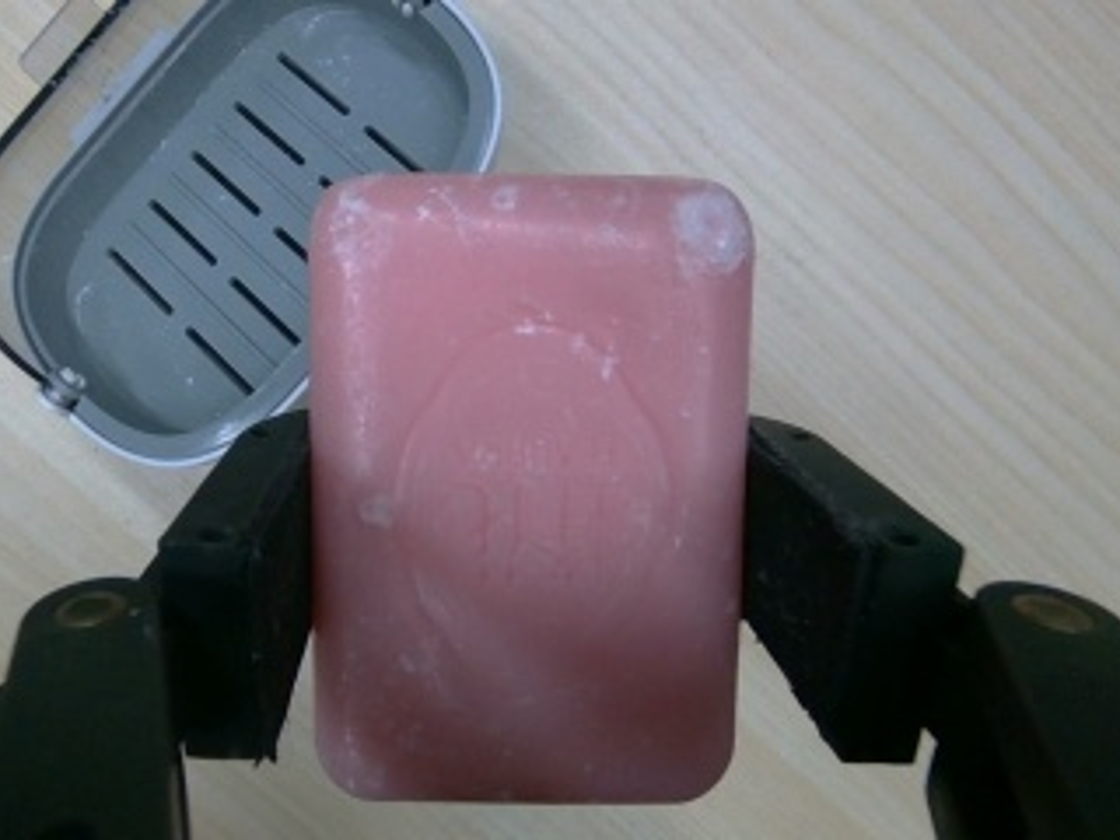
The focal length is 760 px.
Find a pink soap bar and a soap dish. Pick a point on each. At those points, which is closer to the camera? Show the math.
Pink soap bar: pixel (526, 351), depth: about 8.1 cm
Soap dish: pixel (215, 106), depth: about 19.3 cm
Compare the depths: 8.1 < 19.3
Closer to the camera: pink soap bar
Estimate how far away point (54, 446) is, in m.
0.224
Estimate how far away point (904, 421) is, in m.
0.228
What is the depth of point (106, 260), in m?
0.193
